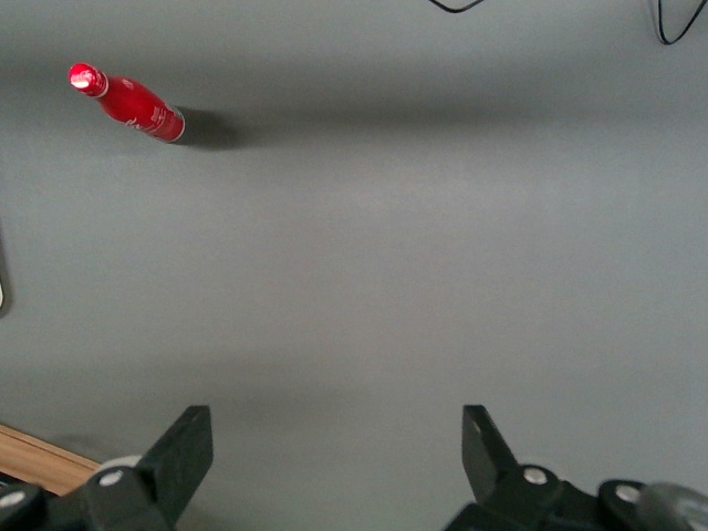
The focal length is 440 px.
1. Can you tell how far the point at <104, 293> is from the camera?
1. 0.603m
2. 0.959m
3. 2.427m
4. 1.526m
1.
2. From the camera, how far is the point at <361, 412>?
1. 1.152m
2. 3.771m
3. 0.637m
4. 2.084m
3.
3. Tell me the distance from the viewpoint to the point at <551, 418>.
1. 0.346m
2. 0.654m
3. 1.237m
2.
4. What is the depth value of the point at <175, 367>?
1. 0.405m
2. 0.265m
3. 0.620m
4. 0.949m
3.
